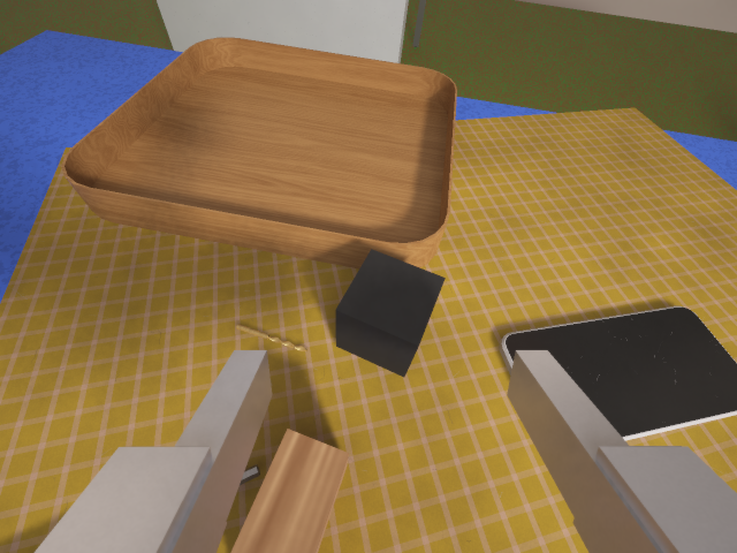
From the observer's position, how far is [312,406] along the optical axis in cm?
20.5

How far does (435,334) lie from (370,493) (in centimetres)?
10.4

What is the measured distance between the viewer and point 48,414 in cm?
19.3

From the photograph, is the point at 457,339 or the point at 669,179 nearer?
the point at 457,339

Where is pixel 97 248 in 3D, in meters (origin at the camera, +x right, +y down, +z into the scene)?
(-0.206, -0.021, 0.260)

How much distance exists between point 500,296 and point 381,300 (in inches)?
4.50

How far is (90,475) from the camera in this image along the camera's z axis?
0.583 feet

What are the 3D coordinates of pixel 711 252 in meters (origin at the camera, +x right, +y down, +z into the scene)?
(0.303, -0.021, 0.304)

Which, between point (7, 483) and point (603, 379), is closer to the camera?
point (7, 483)

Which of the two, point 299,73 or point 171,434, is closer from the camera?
point 171,434

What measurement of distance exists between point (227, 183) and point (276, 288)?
12.3 cm

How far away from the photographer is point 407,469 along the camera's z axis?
0.19m

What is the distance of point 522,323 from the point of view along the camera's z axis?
0.816ft

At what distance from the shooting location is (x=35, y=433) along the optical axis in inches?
7.35

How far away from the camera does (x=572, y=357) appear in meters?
0.23

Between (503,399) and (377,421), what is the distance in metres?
0.08

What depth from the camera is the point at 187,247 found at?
0.876 ft

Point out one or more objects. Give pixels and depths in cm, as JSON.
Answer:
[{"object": "block", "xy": [294, 498], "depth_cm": 14.0}, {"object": "cube", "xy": [387, 311], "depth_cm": 19.0}, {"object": "tray", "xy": [279, 153], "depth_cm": 33.7}, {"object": "phone", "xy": [640, 368], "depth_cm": 22.6}]
